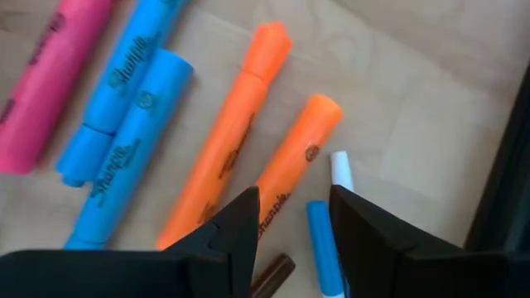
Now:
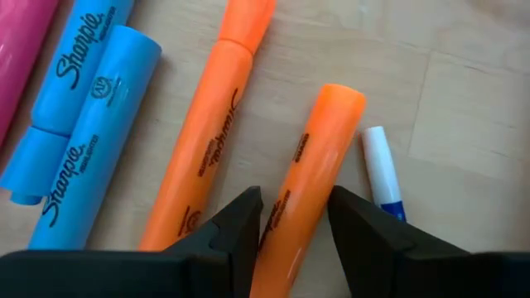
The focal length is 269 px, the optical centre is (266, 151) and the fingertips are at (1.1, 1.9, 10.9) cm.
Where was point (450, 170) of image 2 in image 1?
[407, 192]
